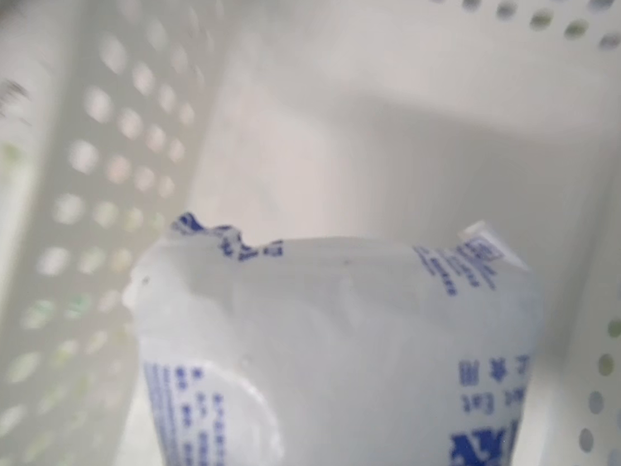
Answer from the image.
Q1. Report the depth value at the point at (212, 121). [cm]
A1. 18 centimeters

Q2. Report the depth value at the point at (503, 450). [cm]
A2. 6 centimeters

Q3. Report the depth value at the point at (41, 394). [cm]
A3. 13 centimeters

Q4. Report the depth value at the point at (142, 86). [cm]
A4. 13 centimeters

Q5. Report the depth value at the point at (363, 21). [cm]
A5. 17 centimeters

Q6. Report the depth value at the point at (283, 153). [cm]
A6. 17 centimeters

